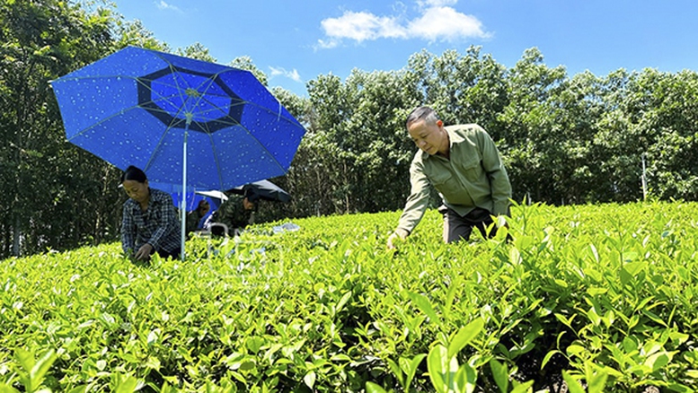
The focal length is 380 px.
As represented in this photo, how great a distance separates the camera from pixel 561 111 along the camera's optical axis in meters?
20.2

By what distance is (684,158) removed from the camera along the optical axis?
1747 cm

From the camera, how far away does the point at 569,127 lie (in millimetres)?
20359

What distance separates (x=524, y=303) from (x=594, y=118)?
78.9 ft

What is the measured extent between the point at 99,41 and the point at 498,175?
46.9 feet

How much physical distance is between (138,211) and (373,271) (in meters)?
2.90

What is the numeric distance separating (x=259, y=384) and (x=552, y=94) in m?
23.9

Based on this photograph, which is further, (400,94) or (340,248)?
(400,94)

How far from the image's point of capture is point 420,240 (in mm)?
3189

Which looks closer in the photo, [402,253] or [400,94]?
[402,253]

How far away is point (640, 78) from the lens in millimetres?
19984

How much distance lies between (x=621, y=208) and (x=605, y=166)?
1516 centimetres

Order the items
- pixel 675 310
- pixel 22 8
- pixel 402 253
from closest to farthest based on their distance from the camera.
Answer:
1. pixel 675 310
2. pixel 402 253
3. pixel 22 8

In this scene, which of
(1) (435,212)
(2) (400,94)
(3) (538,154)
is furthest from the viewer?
(2) (400,94)

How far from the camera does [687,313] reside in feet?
3.58

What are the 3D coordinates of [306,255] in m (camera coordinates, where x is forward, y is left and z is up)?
(2.47, 0.27, -0.38)

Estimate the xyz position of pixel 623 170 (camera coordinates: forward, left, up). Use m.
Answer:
(18.89, -13.64, 1.27)

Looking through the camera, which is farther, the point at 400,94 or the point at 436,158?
the point at 400,94

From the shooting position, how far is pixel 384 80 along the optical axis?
22125mm

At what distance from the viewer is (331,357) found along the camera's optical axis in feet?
3.96

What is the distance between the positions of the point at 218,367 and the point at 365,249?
0.99m

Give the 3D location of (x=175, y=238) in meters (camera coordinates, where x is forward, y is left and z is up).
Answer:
(3.72, 1.69, -0.41)

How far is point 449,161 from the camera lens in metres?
2.98
